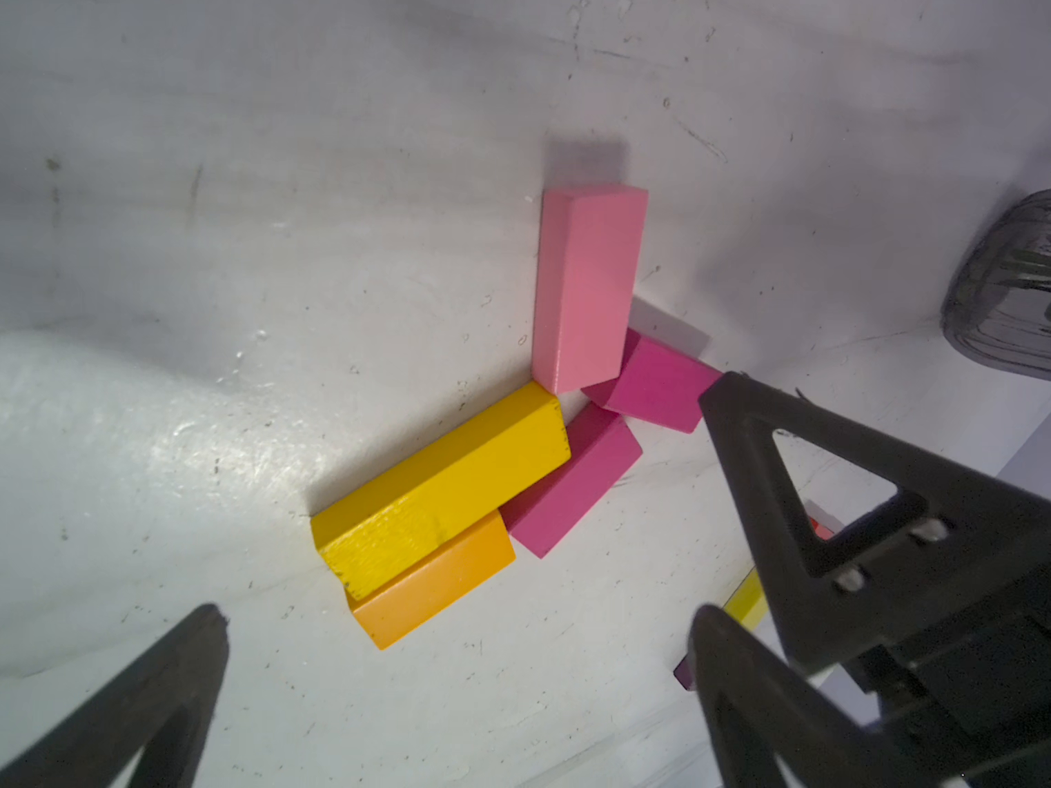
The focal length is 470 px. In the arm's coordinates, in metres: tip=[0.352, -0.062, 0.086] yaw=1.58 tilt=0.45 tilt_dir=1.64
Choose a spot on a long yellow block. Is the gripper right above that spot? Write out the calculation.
Long yellow block: at (439, 490)
Going straight down, the gripper lands at: (373, 448)
Error right in the image ≈ 0.017 m
Error up in the image ≈ -0.012 m
Image right, in the arm's axes = (cos(yaw), sin(yaw)) = (cos(1.58), sin(1.58)) = (-0.009, 1.000)
Image up, in the arm's axes = (-sin(yaw), cos(yaw)) = (-1.000, -0.009)
Move = error right · image right + error up · image up = 0.017 · (-0.009, 1.000) + (-0.012) · (-1.000, -0.009) = (0.012, 0.017) m
Target = tip + move = (0.352, -0.062) + (0.012, 0.017) = (0.364, -0.045) m
Distance to move = √(0.012² + 0.017²) = 0.021 m
Lined up (within 0.02 m)? 0.021 ≥ 0.02, so no
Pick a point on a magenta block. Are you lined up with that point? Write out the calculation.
Magenta block: at (550, 507)
Going straight down, the gripper lands at: (373, 448)
Error right in the image ≈ 0.063 m
Error up in the image ≈ -0.037 m
Image right, in the arm's axes = (cos(yaw), sin(yaw)) = (cos(1.58), sin(1.58)) = (-0.009, 1.000)
Image up, in the arm's axes = (-sin(yaw), cos(yaw)) = (-1.000, -0.009)
Move = error right · image right + error up · image up = 0.063 · (-0.009, 1.000) + (-0.037) · (-1.000, -0.009) = (0.036, 0.063) m
Target = tip + move = (0.352, -0.062) + (0.036, 0.063) = (0.388, 0.001) m
Distance to move = √(0.036² + 0.063²) = 0.073 m
Lined up (within 0.02 m)? 0.073 ≥ 0.02, so no
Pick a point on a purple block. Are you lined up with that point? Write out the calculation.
Purple block: at (660, 383)
Going straight down, the gripper lands at: (373, 448)
Error right in the image ≈ 0.107 m
Error up in the image ≈ 0.005 m
Image right, in the arm's axes = (cos(yaw), sin(yaw)) = (cos(1.58), sin(1.58)) = (-0.009, 1.000)
Image up, in the arm's axes = (-sin(yaw), cos(yaw)) = (-1.000, -0.009)
Move = error right · image right + error up · image up = 0.107 · (-0.009, 1.000) + 0.005 · (-1.000, -0.009) = (-0.006, 0.107) m
Target = tip + move = (0.352, -0.062) + (-0.006, 0.107) = (0.346, 0.045) m
Distance to move = √((-0.006)² + 0.107²) = 0.107 m
Lined up (within 0.02 m)? 0.107 ≥ 0.02, so no
